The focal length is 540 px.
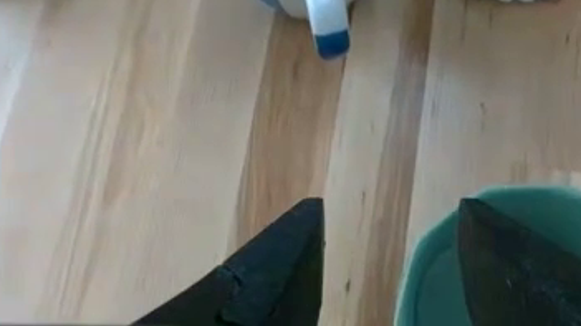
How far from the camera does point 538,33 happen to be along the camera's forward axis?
275 mm

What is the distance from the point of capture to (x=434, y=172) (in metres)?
0.268

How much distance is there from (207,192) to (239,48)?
0.081 meters

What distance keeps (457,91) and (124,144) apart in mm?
179

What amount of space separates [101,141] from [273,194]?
0.322ft

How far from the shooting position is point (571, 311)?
0.061 meters

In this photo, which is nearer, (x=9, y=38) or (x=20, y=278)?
(x=20, y=278)

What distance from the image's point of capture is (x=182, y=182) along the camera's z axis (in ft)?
0.941

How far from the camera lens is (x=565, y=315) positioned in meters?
0.062

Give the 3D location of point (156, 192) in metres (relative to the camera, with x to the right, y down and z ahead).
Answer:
(-0.068, 0.015, 0.288)

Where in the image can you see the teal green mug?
(439, 308)

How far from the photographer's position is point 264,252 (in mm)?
81

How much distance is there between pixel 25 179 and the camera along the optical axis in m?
0.300

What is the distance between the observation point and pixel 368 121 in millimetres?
279

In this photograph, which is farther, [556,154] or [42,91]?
[42,91]

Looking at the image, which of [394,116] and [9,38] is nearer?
[394,116]

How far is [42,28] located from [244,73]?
12.2 cm

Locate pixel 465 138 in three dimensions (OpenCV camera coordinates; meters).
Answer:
(0.091, -0.013, 0.270)
